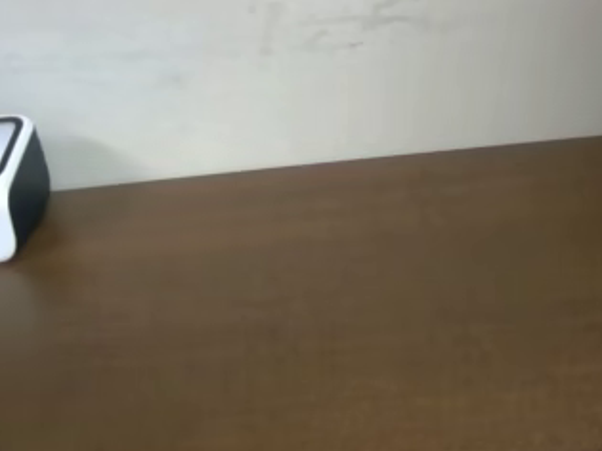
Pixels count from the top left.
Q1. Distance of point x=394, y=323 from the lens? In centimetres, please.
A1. About 39.6 centimetres.

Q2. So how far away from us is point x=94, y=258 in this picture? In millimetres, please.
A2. 506 millimetres from the camera.

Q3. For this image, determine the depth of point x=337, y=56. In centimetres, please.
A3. 58.7 centimetres.

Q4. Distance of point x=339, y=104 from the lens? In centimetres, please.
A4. 61.1 centimetres, roughly.

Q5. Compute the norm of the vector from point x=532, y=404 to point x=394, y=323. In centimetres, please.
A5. Straight line: 9.8 centimetres.

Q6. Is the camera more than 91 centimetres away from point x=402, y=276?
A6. Nope.

